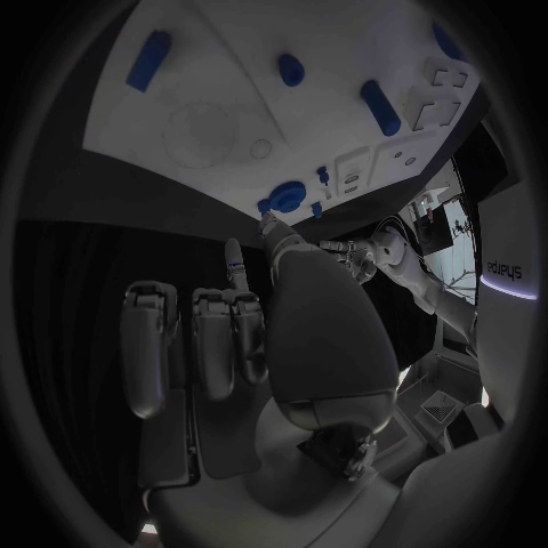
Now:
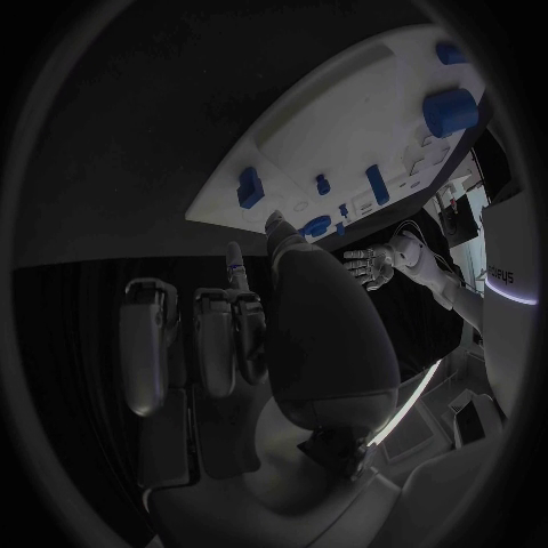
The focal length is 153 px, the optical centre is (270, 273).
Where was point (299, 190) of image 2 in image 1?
[257, 111]
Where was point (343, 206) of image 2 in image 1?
[322, 169]
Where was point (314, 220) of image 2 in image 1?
[282, 186]
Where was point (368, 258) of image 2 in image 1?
[347, 252]
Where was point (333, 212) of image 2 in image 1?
[310, 179]
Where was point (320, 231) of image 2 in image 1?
[290, 204]
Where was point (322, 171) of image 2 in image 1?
[292, 57]
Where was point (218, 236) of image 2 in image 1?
[146, 194]
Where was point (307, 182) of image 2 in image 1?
[266, 74]
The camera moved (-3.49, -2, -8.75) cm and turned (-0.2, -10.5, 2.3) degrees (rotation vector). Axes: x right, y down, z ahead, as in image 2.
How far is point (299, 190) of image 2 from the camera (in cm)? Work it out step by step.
Same point in image 1: (257, 111)
Lens distortion: too large to triangulate
Depth ≈ 18.6 cm
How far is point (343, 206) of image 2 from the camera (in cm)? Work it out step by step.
Same point in image 1: (322, 169)
Lens distortion: too large to triangulate
Depth ≈ 26.2 cm
